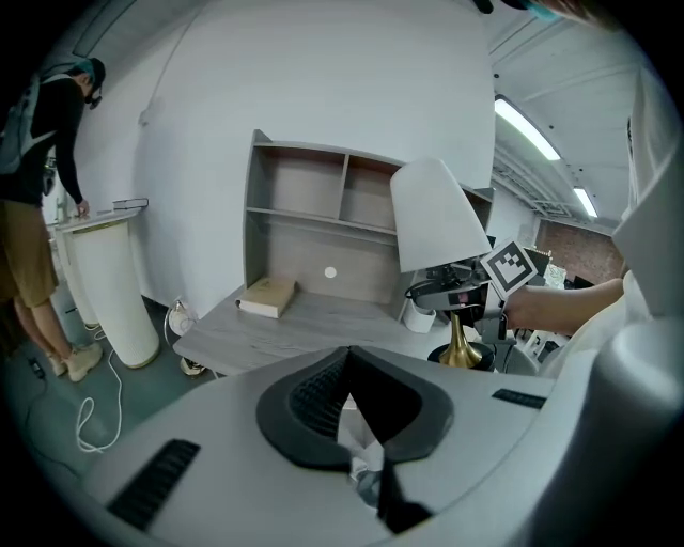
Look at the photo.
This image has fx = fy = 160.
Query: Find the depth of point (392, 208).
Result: 24.3 in
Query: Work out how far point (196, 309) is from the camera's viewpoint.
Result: 30.6 in
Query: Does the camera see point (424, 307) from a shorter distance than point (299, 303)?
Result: Yes
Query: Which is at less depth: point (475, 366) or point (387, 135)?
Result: Point (475, 366)
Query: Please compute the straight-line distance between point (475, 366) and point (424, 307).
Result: 6.1 in
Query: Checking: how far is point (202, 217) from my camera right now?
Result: 23.8 in
